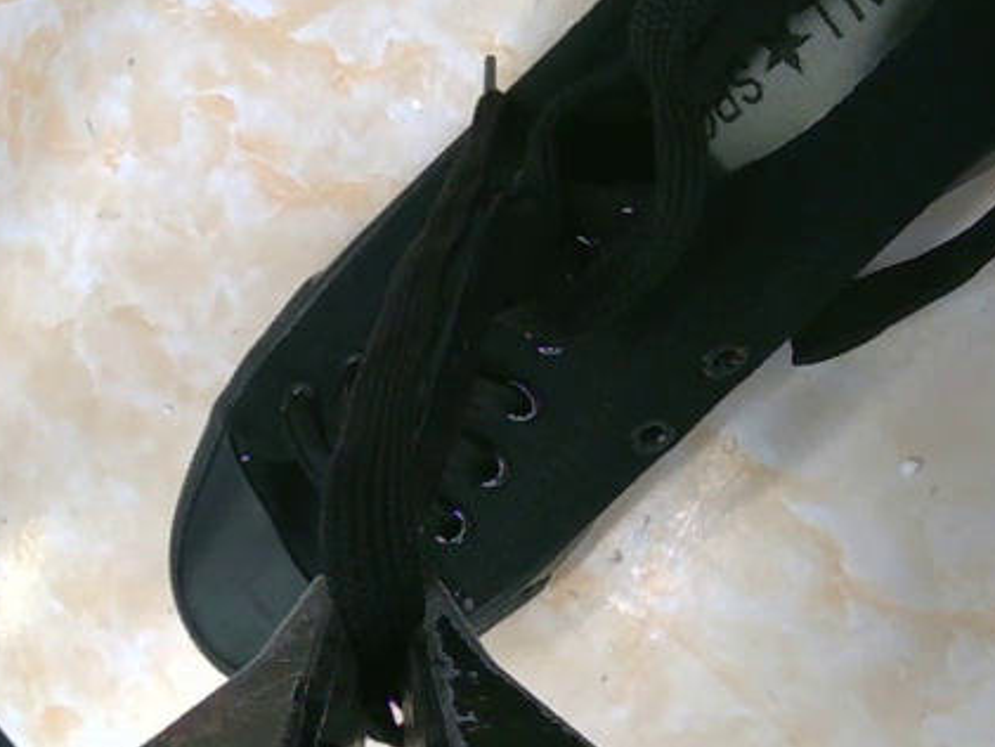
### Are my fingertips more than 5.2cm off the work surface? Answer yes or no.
yes

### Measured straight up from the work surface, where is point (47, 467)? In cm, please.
0.0

